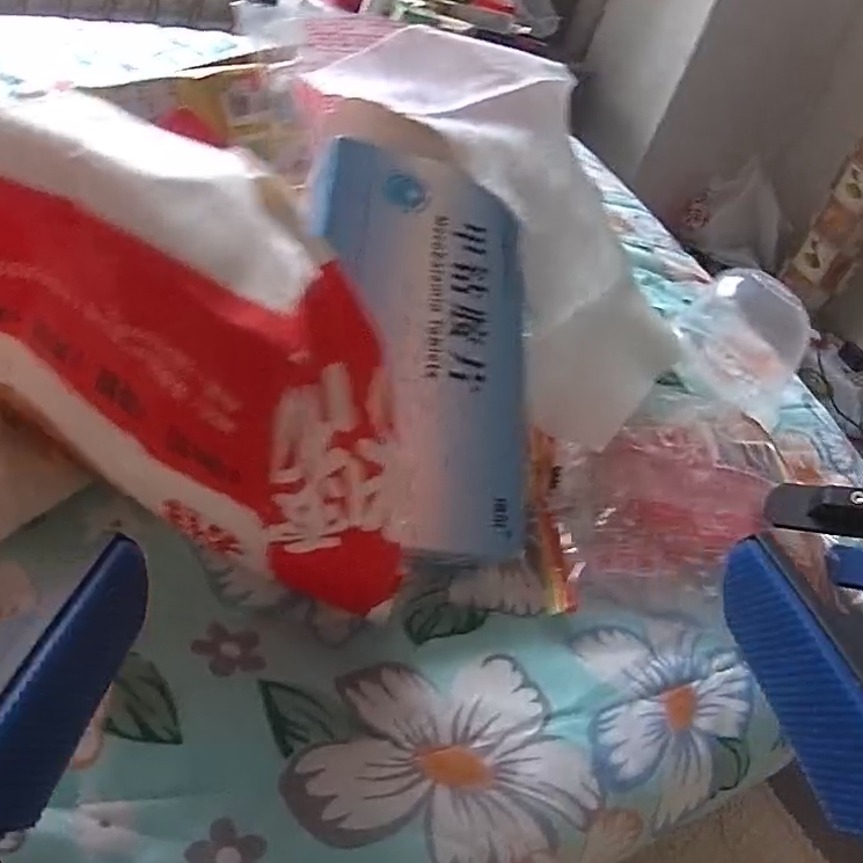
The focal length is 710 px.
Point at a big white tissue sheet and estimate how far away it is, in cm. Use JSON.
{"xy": [481, 104], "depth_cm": 27.1}
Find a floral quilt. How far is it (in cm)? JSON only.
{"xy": [287, 779], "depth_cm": 14.1}
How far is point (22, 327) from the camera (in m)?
0.16
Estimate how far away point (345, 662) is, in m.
0.17
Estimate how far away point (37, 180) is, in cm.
12.6
